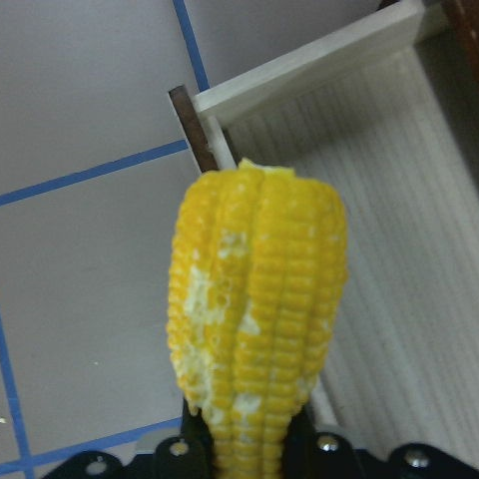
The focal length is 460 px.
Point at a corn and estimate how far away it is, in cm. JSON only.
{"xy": [258, 266], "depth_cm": 11.1}
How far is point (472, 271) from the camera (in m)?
0.29
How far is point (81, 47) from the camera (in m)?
0.44
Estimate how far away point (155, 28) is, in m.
0.44
